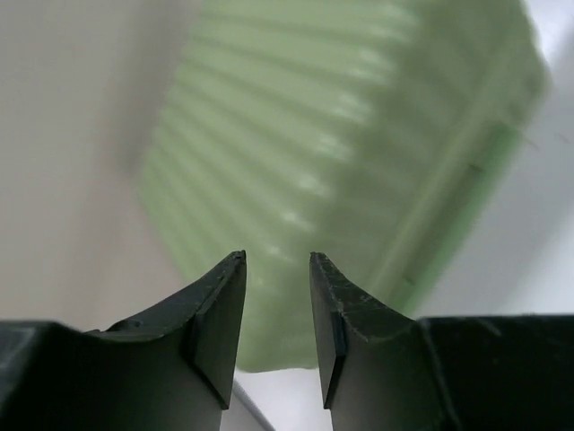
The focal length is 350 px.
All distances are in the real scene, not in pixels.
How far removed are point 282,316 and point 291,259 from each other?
0.06 meters

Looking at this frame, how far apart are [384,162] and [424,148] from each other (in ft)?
0.14

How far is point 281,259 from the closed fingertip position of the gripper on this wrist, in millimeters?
131

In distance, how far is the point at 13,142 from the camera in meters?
0.51

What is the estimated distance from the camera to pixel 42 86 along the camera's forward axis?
1.675 feet

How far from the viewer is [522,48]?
0.30 meters

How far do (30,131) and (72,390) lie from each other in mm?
620

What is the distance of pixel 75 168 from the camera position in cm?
57.5

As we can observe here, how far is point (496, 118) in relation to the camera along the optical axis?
0.32m

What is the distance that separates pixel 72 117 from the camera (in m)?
0.55

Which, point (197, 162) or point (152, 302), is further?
point (152, 302)

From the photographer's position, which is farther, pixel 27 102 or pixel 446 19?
pixel 27 102

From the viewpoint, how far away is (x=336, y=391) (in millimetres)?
71

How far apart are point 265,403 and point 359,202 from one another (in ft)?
1.52

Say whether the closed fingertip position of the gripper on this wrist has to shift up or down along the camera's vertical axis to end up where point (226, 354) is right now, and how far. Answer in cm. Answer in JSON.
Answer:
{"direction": "down", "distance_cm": 2.6}

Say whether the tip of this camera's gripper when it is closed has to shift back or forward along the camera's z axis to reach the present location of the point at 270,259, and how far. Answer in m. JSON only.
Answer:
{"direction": "forward", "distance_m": 0.135}

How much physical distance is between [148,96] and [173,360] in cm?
64.0

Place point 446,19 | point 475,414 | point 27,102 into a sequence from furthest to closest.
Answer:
point 27,102 → point 446,19 → point 475,414

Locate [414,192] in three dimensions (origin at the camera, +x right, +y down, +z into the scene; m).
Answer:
(0.106, -0.024, 0.296)

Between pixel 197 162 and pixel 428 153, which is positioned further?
pixel 197 162

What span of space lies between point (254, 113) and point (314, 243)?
13.6 centimetres

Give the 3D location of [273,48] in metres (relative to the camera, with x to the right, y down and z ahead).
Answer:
(-0.015, -0.157, 0.319)

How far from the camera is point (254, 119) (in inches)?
12.57

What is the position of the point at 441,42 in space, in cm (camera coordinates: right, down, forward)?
(10.7, -12.5, 24.5)

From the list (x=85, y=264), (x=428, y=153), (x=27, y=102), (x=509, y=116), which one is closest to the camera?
(x=428, y=153)

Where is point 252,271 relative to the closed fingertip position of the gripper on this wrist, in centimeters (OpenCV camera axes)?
(-2.6, 2.7, 14.9)

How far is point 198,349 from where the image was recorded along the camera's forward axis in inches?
3.06
